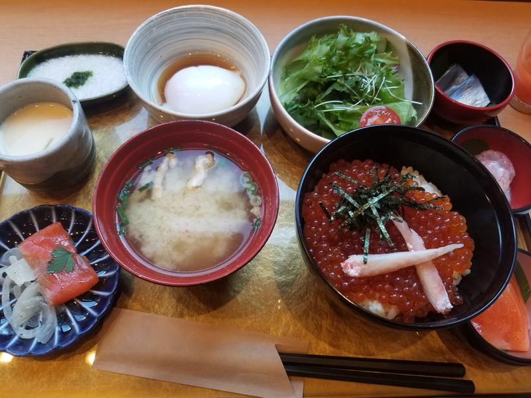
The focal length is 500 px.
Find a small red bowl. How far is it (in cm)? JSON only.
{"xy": [157, 147], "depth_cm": 33.3}
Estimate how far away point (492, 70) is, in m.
0.399
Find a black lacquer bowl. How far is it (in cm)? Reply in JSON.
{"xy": [453, 184], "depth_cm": 31.7}
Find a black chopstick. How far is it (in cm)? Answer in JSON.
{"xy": [375, 364], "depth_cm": 30.5}
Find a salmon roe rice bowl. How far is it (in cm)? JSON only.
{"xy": [376, 241], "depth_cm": 29.1}
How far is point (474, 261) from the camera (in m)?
0.301
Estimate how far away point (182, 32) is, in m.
0.396
